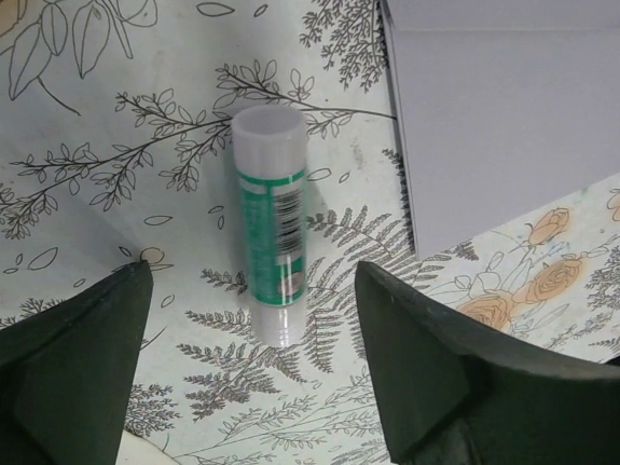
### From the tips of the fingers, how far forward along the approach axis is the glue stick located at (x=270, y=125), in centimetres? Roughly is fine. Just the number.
1

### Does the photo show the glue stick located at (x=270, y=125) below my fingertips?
no

